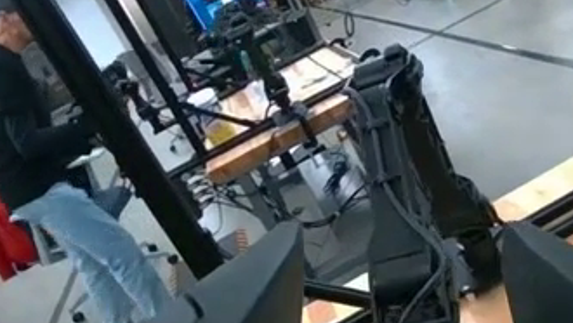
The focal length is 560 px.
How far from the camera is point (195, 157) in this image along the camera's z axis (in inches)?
87.67

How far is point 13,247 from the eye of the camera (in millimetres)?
3385

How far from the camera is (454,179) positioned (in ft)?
2.539

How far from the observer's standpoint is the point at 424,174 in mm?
761

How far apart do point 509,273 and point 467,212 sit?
733 mm

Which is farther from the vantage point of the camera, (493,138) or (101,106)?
(493,138)

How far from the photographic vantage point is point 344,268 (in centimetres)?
241.7

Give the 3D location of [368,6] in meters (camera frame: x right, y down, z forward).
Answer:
(0.940, -1.752, 6.251)

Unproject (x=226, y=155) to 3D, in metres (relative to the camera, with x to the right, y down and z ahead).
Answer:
(-0.214, -0.024, 2.145)

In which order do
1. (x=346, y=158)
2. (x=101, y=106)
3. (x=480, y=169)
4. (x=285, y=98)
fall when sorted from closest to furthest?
(x=101, y=106), (x=285, y=98), (x=480, y=169), (x=346, y=158)

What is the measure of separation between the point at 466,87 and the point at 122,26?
266.3 cm

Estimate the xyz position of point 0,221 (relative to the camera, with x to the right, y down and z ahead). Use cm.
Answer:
(-156.2, 33.0, 333.3)

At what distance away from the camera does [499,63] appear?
4.047 m

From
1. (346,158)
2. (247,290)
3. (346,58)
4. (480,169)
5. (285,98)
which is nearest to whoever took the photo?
(247,290)

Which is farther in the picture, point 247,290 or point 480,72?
point 480,72

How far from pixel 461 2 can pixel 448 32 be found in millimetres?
648

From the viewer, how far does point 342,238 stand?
8.664 ft

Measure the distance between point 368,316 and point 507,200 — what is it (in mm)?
345

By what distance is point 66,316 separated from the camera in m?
3.675

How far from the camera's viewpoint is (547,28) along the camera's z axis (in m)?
4.140

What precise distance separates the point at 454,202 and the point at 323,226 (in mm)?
2015

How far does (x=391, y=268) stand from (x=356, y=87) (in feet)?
0.725

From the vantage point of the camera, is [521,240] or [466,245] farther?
[466,245]
